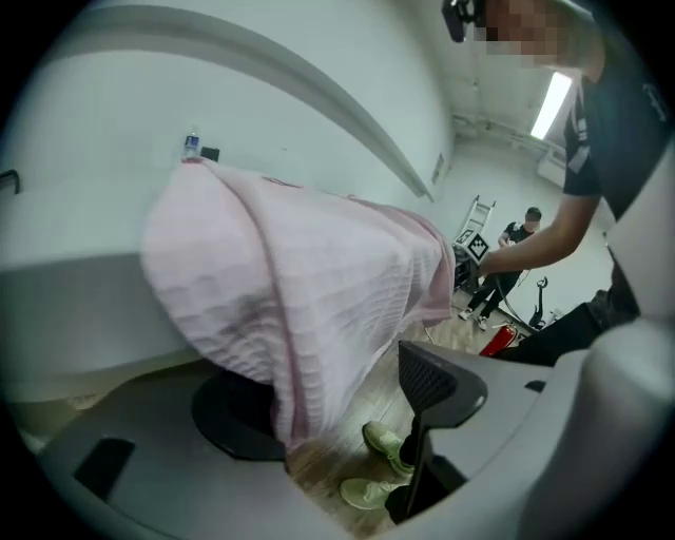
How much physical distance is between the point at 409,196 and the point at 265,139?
7.314 ft

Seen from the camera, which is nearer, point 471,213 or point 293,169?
point 293,169

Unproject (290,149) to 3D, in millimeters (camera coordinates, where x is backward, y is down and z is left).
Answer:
(-819, -733, 302)

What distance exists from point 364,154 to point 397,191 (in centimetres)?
88.6

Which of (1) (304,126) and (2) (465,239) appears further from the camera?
(1) (304,126)

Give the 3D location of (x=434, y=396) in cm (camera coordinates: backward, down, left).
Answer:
(-7.0, 7.4, -5.5)

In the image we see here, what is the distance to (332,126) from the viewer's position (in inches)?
35.23

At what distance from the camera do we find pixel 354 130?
1027 millimetres

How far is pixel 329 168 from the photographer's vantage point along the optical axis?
108.9 centimetres

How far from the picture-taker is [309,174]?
1008 mm

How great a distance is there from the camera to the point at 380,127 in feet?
3.29

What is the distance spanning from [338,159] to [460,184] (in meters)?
3.04

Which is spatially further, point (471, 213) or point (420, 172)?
point (471, 213)

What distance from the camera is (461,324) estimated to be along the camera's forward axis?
1581mm

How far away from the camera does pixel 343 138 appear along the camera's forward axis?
100.8cm

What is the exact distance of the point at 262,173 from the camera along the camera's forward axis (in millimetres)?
794

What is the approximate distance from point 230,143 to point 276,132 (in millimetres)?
270
